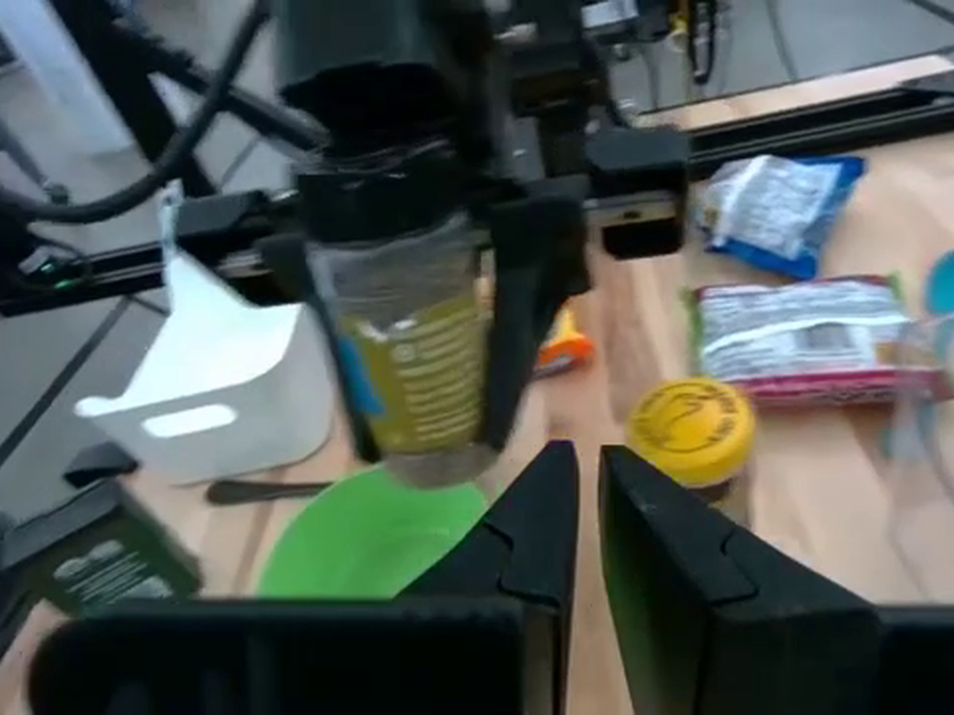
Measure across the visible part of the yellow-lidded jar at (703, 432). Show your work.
Physical span ≈ 4.6 cm
Opposite edges: (649, 393), (744, 462)
Apparent span = √((744 - 649)² + (462 - 393)²) = 117 px
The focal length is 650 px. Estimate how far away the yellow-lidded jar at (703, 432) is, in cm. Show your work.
Depth = focal length × physical span / apparent span = 650 × 4.6 / 117 = 25.6 cm
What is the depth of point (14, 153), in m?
3.731
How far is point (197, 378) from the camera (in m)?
0.516
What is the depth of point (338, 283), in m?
0.175
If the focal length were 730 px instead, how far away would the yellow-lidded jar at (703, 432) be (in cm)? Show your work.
Depth = focal length × physical span / apparent span = 730 × 4.6 / 117 = 28.7 cm
